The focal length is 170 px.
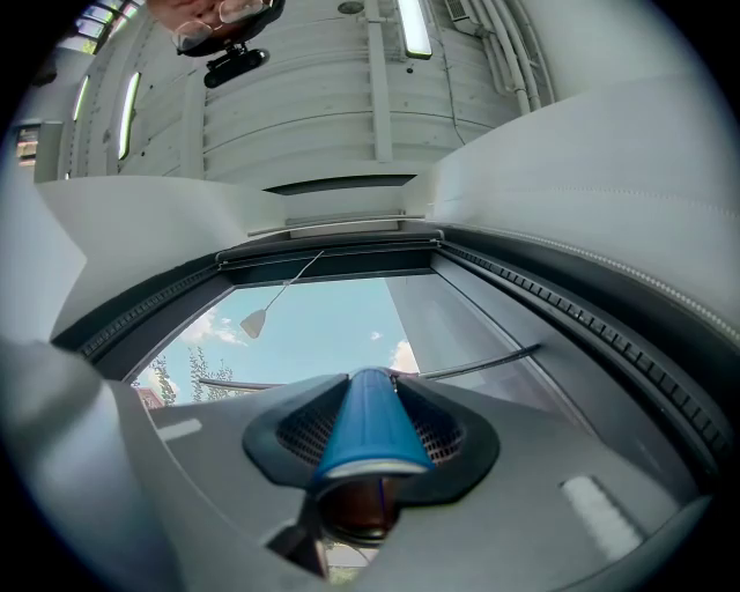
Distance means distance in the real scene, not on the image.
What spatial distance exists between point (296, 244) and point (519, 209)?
20.25 inches

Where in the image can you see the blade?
(479, 364)

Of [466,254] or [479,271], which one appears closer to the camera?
[479,271]

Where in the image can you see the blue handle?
(368, 427)

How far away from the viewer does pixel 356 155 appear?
1201 millimetres

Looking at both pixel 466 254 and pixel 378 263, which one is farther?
pixel 378 263

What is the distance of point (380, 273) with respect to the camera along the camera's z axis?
50.7cm

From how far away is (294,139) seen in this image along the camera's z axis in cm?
109.2

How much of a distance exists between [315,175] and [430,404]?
138.6 cm

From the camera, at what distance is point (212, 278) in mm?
396

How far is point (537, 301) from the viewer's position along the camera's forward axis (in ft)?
0.555

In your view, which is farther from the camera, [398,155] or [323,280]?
[398,155]

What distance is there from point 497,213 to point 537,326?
0.834 feet

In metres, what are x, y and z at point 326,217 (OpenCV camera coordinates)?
(-0.312, -0.465, 1.066)

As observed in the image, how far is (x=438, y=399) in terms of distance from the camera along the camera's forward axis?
7.0 centimetres

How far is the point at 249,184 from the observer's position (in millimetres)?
1031

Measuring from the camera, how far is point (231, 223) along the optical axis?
524mm

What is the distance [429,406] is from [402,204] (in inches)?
46.77

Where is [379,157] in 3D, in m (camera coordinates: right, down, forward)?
(0.035, -0.939, 1.075)
